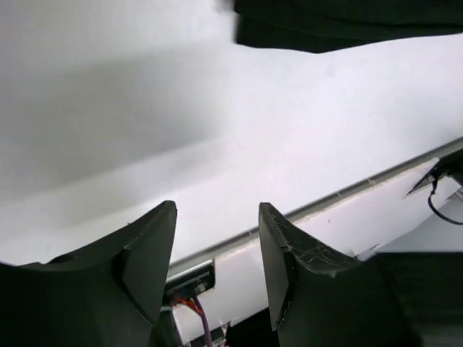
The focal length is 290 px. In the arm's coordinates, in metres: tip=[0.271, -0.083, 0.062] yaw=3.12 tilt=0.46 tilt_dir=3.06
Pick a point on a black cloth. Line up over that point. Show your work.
Black cloth: pixel (315, 25)
Going straight down, the gripper lands at: (181, 145)
Error right in the picture: about 0.077 m
Error up in the picture: about 0.062 m
Picture right, in the arm's axes = (cos(yaw), sin(yaw)) = (cos(3.12), sin(3.12)) = (-1.000, 0.022)
Picture up, in the arm's axes = (-sin(yaw), cos(yaw)) = (-0.022, -1.000)
Move = error right * picture right + error up * picture up = 0.077 * (-1.000, 0.022) + 0.062 * (-0.022, -1.000) = (-0.078, -0.060) m
New position = tip + move = (0.271, -0.083) + (-0.078, -0.060) = (0.193, -0.143) m
Length of the move = sqrt((-0.078)^2 + (-0.060)^2) = 0.098 m
Lined up before the move (within 0.02 m)? 0.098 >= 0.02, so no
